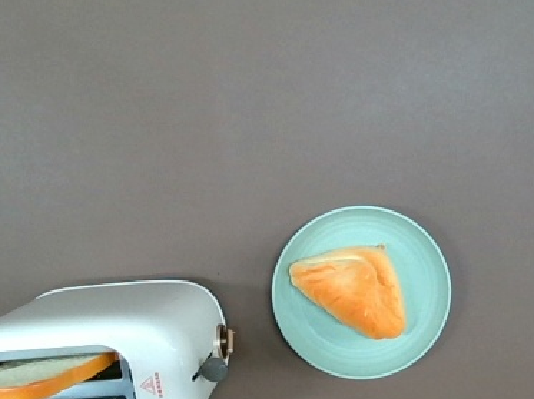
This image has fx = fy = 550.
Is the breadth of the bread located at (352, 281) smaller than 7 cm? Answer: no
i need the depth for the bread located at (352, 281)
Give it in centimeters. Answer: ~59 cm
